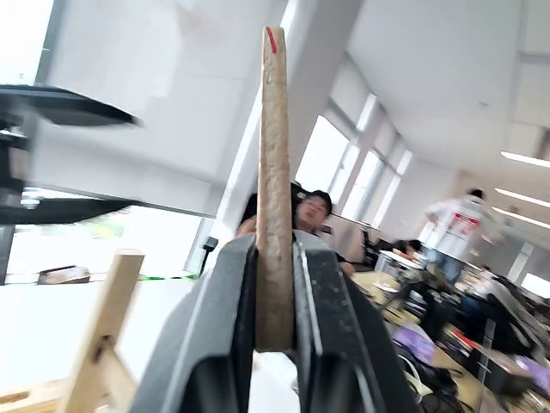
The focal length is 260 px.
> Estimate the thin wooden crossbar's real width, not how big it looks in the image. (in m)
0.011 meters
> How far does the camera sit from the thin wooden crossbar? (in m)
0.095 meters
